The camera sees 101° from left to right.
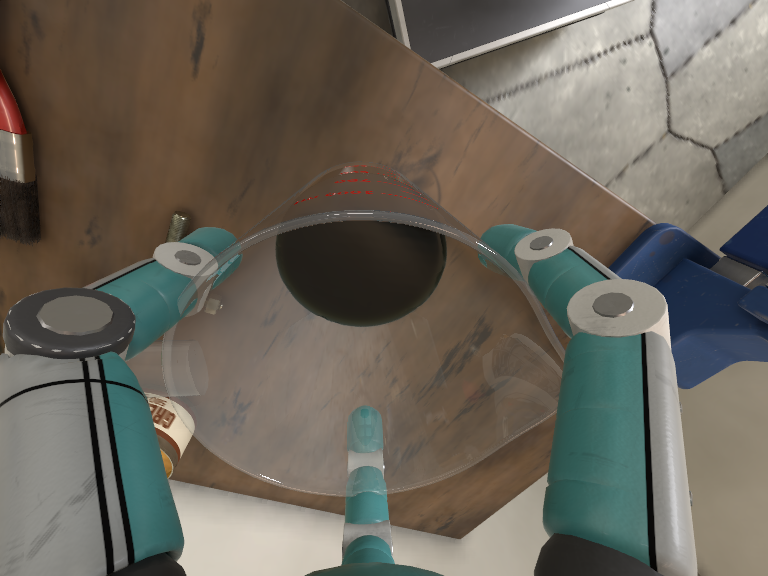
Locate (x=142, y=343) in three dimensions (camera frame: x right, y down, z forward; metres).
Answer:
(-0.054, 0.013, 0.072)

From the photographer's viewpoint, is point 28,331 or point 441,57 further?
point 441,57

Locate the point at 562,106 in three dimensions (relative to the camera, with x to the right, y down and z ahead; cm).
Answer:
(58.4, -59.4, 103.9)

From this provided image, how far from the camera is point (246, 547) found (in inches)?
18.01

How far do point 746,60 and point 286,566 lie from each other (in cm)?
179.2

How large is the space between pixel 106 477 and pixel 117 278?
0.05 meters

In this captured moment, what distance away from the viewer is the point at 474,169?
0.898 ft

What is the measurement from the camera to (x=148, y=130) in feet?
0.81

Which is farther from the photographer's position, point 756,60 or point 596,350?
point 756,60

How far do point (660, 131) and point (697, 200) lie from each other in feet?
1.16

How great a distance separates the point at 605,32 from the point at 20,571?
4.585 feet

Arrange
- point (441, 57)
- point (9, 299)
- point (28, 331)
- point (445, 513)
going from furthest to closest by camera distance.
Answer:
1. point (441, 57)
2. point (445, 513)
3. point (9, 299)
4. point (28, 331)

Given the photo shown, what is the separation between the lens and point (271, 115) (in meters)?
0.24

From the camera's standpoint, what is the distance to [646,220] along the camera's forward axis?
0.31m

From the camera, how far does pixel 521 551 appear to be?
67.5 cm

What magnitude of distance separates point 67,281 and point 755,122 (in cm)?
186.5

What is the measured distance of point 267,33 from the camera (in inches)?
8.68

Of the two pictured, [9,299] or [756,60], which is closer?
[9,299]

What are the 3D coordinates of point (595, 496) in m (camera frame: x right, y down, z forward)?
(0.030, 0.030, 0.045)

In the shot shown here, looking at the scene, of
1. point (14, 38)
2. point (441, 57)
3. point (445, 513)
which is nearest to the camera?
point (14, 38)

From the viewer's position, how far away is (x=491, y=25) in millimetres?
725

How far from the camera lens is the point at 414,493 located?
529 millimetres

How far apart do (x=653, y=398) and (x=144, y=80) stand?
1.074 ft
